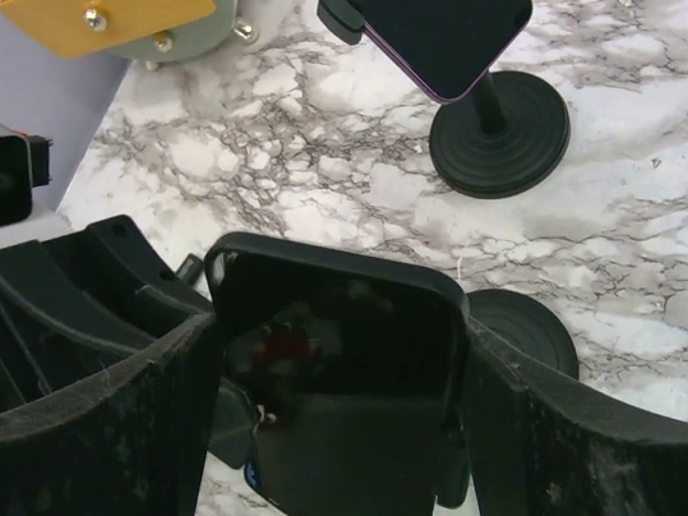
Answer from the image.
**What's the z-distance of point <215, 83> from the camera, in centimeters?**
59.8 centimeters

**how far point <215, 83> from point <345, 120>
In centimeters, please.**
20.0 centimeters

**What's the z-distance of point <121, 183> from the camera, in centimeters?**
61.5 centimeters

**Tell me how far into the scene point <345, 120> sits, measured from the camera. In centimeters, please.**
49.3 centimeters

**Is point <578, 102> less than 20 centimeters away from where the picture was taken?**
nope

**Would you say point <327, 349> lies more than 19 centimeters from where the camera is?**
nope

